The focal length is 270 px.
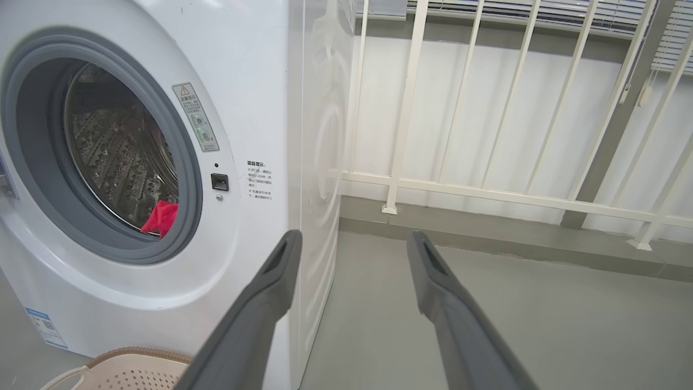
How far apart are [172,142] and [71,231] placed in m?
0.290

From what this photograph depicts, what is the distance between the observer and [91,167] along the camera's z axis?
0.566 m

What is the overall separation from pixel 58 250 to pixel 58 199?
0.313 feet

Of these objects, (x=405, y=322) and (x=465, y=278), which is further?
(x=465, y=278)

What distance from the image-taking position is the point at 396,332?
2.279ft

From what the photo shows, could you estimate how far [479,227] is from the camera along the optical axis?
3.794 ft

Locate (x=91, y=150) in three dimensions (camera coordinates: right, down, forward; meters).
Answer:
(-0.558, -0.093, 0.569)

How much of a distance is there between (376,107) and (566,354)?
994 millimetres

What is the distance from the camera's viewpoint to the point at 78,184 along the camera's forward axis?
18.55 inches

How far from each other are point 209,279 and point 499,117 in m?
1.169

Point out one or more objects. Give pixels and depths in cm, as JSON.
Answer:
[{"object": "white railing", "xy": [485, 193], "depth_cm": 111.8}]

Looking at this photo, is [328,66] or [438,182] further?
[438,182]

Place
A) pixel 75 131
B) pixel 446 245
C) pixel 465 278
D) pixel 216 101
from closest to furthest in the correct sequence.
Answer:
pixel 216 101 < pixel 75 131 < pixel 465 278 < pixel 446 245

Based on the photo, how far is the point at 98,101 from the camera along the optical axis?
0.526 metres

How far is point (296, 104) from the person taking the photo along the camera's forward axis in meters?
0.309

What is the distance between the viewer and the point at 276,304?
0.075m

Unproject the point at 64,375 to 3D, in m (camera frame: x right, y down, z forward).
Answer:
(-0.439, 0.286, 0.385)

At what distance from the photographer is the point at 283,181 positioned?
1.038ft
